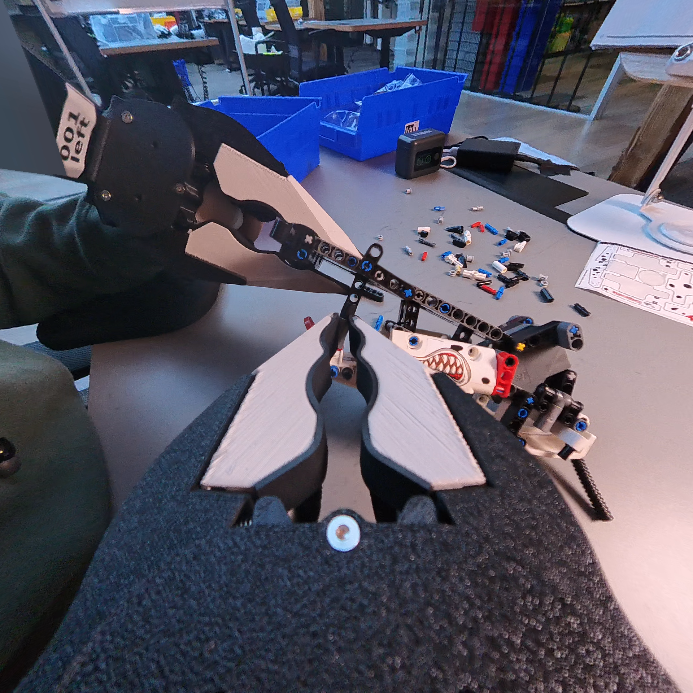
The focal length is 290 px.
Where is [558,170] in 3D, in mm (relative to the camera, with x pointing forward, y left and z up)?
(509, -372, 308)

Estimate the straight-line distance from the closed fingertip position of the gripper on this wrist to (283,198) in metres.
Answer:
0.08

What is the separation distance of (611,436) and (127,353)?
1.342 ft

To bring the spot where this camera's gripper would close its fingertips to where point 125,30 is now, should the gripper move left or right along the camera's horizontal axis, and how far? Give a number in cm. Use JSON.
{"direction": "left", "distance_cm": 147.1}

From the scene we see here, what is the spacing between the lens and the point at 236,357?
270 mm

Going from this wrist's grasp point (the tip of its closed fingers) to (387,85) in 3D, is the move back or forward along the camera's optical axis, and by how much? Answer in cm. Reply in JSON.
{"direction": "forward", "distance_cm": 52.5}

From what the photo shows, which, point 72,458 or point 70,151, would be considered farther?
point 72,458

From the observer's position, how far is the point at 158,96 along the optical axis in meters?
2.35

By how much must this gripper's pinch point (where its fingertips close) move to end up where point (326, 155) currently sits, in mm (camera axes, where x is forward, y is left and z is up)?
(461, 43, 389)

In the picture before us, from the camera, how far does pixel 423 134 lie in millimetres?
485

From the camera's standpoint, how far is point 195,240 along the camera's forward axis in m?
0.17

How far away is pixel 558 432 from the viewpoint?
0.17 metres

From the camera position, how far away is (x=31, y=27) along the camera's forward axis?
279.2 centimetres

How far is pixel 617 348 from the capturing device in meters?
0.26

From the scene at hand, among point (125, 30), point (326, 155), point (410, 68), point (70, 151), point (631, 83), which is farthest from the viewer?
point (631, 83)

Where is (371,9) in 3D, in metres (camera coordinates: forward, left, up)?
(4.826, -0.422, 5.586)

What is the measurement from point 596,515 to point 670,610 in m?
0.04

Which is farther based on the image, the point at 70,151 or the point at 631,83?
the point at 631,83

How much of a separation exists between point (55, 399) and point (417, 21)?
379.6 cm

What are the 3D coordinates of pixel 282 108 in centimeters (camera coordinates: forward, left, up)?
(53.5, 11.9, 43.9)

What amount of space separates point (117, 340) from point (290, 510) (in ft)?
1.01

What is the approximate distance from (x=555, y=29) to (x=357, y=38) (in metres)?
2.67

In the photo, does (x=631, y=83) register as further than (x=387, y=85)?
Yes

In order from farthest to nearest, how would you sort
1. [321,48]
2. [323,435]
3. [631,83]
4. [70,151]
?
[631,83]
[321,48]
[70,151]
[323,435]

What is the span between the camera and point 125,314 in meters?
0.29

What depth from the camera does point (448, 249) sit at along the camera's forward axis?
0.37 metres

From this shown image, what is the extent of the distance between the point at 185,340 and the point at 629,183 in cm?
282.6
